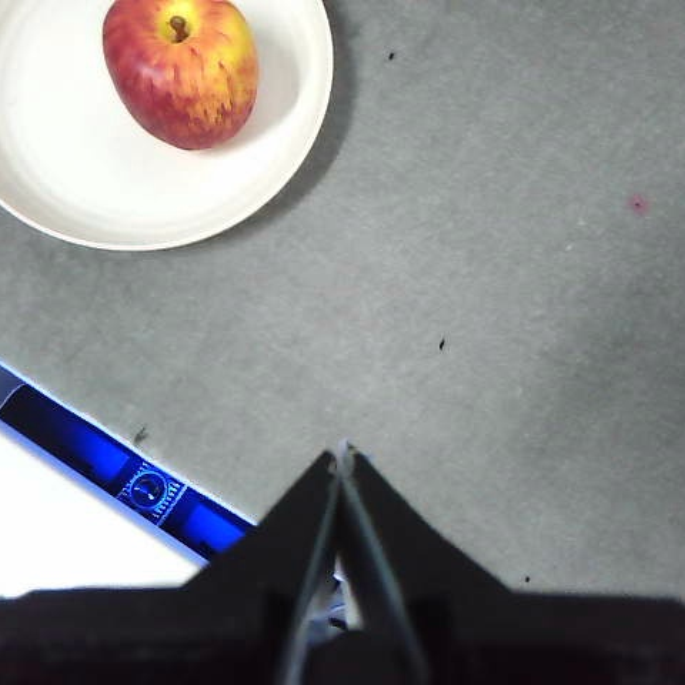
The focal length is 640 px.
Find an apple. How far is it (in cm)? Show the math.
Position in the image: (181, 69)
Endpoints: (110, 74), (259, 74)
Span in the image = 259 - 110 = 149 px
True span ≈ 6.9 cm
Depth = focal length × true span / span in the image = 640 × 6.9 / 149 = 29.6 cm
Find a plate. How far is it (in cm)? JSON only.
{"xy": [39, 129], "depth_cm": 34.8}
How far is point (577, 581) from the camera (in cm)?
32.7
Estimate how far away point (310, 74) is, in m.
0.351
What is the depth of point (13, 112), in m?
0.346
